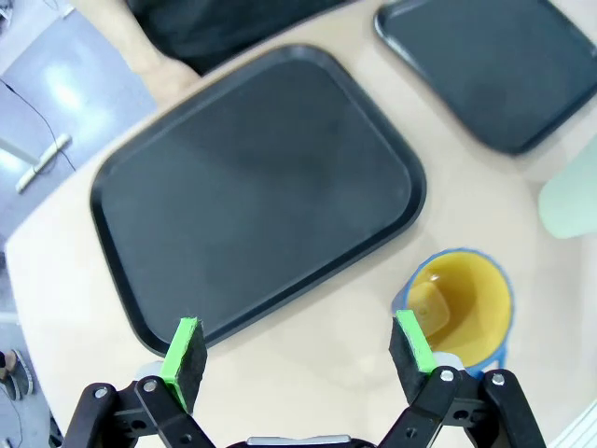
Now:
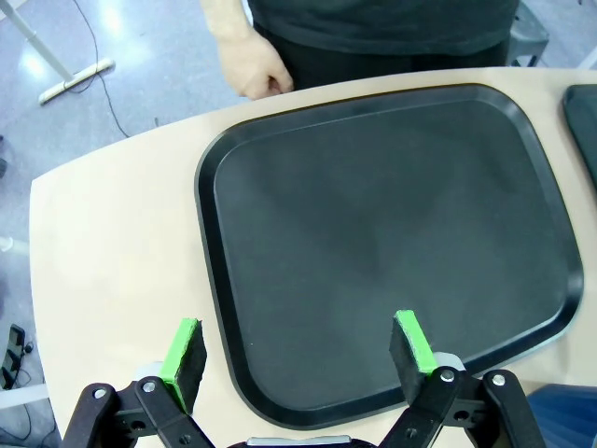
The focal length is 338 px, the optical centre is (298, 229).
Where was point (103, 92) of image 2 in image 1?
[68, 165]
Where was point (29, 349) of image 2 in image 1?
hidden
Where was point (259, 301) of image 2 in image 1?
[142, 266]
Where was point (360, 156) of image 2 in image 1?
[189, 143]
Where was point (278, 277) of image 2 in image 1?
[150, 246]
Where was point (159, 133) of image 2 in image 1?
[70, 179]
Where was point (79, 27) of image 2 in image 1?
[32, 114]
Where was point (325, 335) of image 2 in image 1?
[187, 277]
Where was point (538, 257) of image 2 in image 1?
[362, 162]
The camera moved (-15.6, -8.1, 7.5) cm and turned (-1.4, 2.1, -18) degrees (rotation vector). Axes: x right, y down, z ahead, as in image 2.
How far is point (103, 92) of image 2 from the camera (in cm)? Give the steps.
Same point in image 1: (68, 165)
Lens distortion: too large to triangulate
Estimated depth ≈ 134.3 cm
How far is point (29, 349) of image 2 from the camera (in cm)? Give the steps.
Same point in image 1: hidden, so can't triangulate
Estimated depth ≈ 108.4 cm
